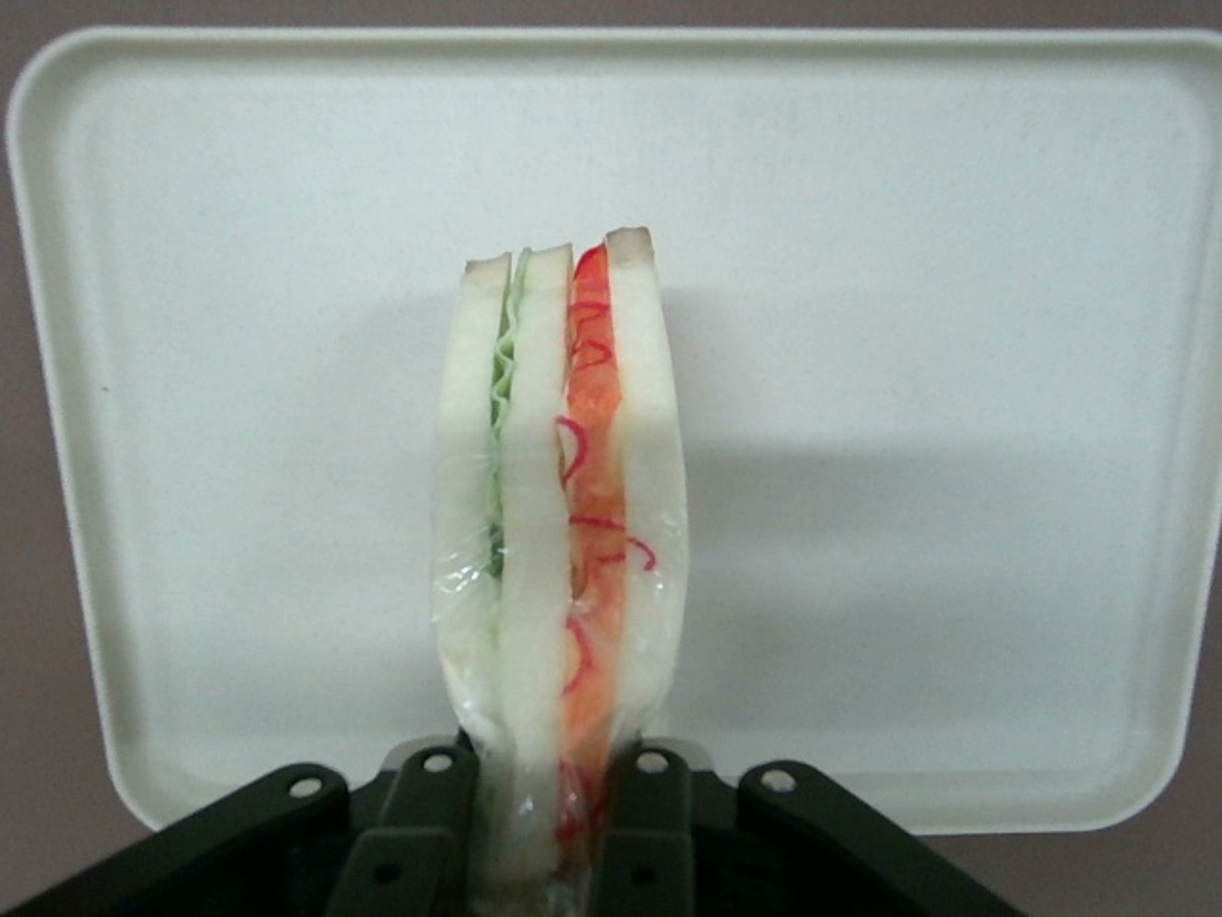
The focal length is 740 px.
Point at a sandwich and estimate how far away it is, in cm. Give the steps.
Position in the image: (554, 574)
Opposite edges: (434, 572), (688, 572)
Size in the image = 688 - 434 = 254 px
Actual size ≈ 4.6 cm
Depth = focal length · actual size / size in the image = 740 · 4.6 / 254 = 13.4 cm
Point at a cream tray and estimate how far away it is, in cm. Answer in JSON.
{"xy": [230, 287], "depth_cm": 23.3}
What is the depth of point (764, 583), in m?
0.255
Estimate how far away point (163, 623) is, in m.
0.255
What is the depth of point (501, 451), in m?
0.140
